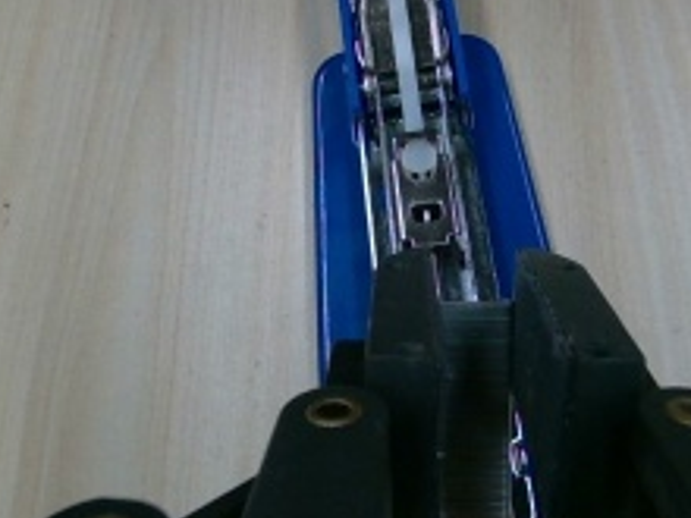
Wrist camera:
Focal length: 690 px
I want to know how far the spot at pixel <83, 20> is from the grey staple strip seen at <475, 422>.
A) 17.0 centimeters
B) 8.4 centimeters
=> A
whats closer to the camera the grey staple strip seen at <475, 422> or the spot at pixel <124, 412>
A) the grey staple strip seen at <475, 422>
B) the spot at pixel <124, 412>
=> A
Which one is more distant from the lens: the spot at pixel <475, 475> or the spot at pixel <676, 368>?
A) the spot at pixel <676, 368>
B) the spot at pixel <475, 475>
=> A
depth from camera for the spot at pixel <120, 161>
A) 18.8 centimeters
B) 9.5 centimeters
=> A
